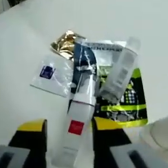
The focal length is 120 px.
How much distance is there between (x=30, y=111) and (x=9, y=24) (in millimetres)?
261

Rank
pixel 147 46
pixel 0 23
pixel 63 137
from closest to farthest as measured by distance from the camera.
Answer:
pixel 63 137 → pixel 147 46 → pixel 0 23

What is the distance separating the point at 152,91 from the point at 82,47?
0.148 m

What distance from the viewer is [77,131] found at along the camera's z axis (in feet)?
0.406

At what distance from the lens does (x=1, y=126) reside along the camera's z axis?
0.144 m

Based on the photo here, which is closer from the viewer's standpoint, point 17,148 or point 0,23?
point 17,148

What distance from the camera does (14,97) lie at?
0.166 metres

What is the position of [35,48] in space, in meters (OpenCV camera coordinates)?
(-0.094, -0.068, 0.210)

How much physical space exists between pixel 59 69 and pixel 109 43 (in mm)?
110

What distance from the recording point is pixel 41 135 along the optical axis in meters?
0.081

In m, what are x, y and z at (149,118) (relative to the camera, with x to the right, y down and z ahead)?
(0.100, 0.056, 0.157)

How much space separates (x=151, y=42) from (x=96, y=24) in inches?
5.31

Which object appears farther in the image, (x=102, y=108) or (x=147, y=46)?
(x=147, y=46)

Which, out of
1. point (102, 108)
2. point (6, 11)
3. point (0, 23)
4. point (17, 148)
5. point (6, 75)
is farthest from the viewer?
point (6, 11)

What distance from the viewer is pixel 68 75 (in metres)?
0.185

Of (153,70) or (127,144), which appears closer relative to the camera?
(127,144)

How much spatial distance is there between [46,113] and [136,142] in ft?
0.447

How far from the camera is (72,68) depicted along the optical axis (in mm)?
192

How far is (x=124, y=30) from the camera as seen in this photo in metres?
0.236

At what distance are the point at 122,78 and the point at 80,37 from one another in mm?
126

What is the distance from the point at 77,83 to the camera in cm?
17.6

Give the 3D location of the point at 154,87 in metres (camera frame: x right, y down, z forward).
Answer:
(0.121, 0.010, 0.178)

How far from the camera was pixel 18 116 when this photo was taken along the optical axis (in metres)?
0.154
